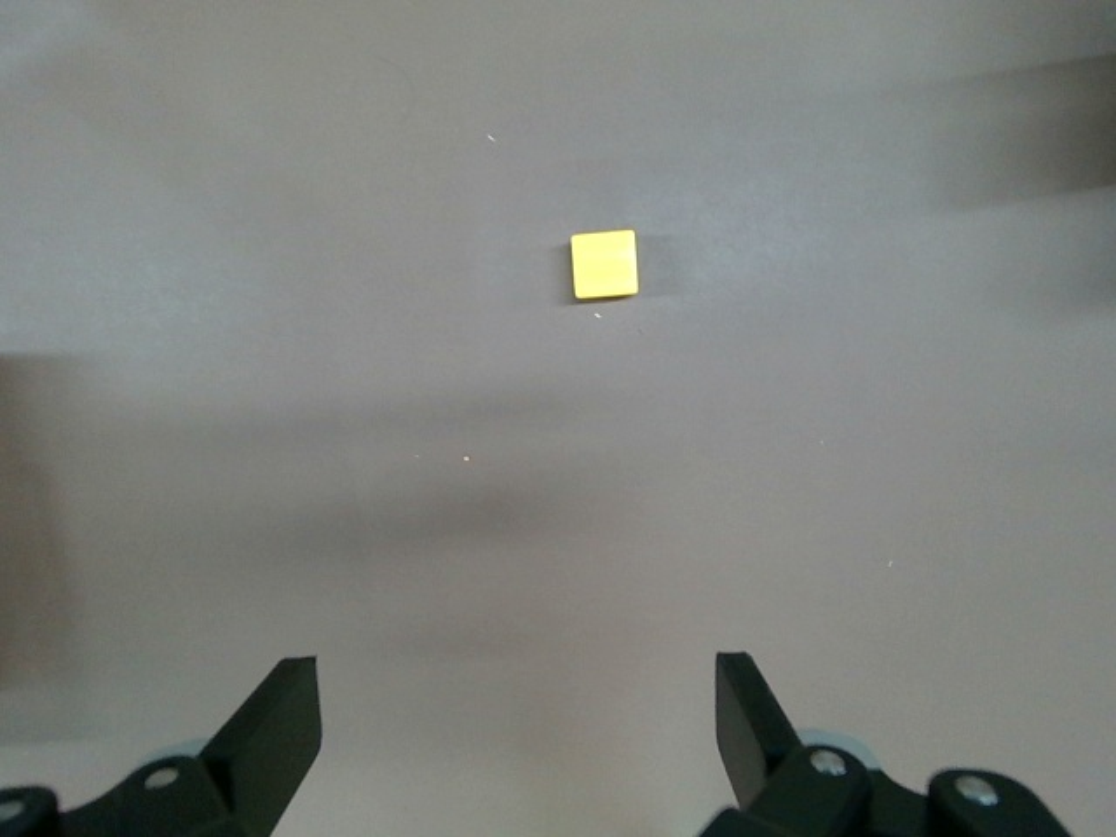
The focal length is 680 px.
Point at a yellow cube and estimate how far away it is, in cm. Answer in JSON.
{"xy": [605, 271], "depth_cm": 53.1}
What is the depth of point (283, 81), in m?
0.56
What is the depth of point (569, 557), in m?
0.61
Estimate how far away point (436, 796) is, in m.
0.66
